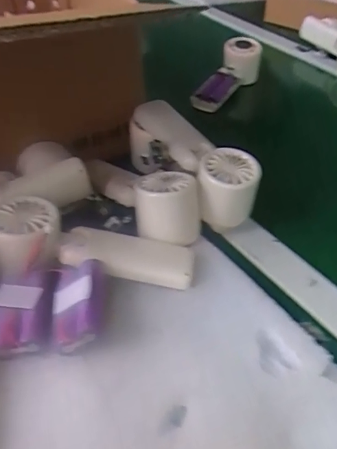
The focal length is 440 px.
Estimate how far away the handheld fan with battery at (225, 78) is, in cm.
66.5
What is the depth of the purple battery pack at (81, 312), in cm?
31.2
